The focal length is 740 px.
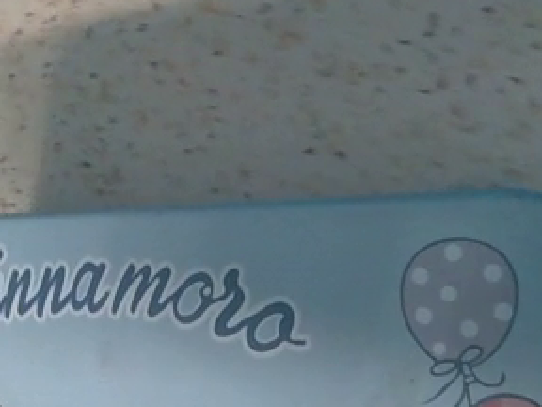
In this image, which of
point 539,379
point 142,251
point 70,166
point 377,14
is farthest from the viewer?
point 70,166

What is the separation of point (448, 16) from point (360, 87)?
0.086 ft

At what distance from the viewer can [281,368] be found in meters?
0.113

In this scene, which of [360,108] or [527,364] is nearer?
[527,364]

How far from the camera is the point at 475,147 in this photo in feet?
0.574

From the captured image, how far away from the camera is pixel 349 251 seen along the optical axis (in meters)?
0.111

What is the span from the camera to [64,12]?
0.227m

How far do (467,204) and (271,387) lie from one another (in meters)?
0.040

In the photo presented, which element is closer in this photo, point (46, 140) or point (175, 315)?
point (175, 315)

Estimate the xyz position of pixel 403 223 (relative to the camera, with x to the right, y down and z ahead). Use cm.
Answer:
(1.9, 0.3, 10.9)

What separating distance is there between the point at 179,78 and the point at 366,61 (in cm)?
5.4

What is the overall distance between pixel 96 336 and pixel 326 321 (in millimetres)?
41

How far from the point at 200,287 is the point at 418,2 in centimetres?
9.9

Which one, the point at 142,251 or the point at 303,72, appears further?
the point at 303,72

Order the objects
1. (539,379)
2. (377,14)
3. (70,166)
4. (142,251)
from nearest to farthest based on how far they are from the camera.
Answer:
(539,379) < (142,251) < (377,14) < (70,166)

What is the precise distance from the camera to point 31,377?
131 mm

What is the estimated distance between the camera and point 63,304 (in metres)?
0.129

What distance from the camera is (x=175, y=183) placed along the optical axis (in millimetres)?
208

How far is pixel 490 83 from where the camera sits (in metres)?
0.174

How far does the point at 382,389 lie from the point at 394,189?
0.268 ft

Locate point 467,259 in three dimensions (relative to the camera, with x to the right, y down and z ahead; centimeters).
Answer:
(2.7, 0.8, 10.5)

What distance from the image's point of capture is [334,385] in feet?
0.362

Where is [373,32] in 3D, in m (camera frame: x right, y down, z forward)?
(0.025, -0.042, 0.186)
